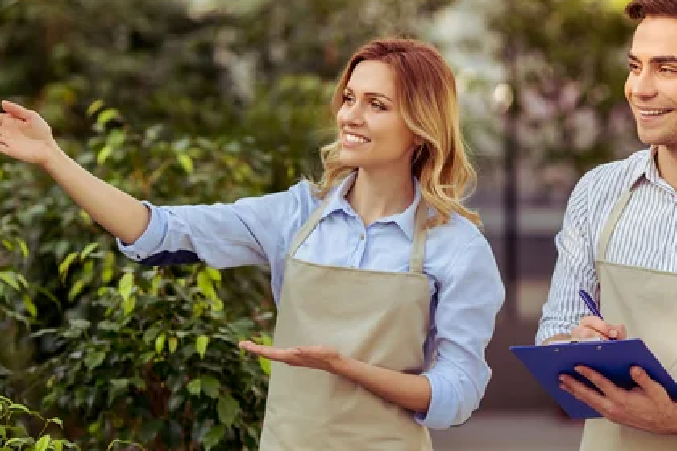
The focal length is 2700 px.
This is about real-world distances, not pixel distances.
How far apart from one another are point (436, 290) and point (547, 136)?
947 centimetres

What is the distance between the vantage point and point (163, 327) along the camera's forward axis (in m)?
5.27

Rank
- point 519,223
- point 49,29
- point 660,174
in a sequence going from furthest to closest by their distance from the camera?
point 519,223 > point 49,29 > point 660,174

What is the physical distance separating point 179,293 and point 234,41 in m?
7.67

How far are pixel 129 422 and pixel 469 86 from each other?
7.51m

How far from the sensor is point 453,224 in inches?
158

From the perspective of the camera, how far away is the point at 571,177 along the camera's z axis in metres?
13.4

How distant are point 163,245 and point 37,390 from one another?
83.3 inches

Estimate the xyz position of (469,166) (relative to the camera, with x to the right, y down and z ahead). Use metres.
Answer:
(0.20, -0.09, 4.12)

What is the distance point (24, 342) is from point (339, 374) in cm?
267

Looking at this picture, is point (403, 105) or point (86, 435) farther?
point (86, 435)

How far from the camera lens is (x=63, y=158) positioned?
386cm

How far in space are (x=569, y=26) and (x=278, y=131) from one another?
4798 millimetres

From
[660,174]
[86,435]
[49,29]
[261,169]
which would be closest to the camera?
[660,174]

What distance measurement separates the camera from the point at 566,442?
40.9ft

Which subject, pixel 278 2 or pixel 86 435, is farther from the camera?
pixel 278 2

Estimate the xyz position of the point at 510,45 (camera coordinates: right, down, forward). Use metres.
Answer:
(0.85, -0.89, 13.41)

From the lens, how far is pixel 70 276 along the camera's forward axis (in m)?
6.19

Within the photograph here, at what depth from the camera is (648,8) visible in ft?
12.2

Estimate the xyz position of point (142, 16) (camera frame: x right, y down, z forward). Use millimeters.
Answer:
(-911, -971, 12557)

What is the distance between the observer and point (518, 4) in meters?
13.5

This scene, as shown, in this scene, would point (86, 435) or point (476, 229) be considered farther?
point (86, 435)

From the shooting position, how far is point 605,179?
394 centimetres
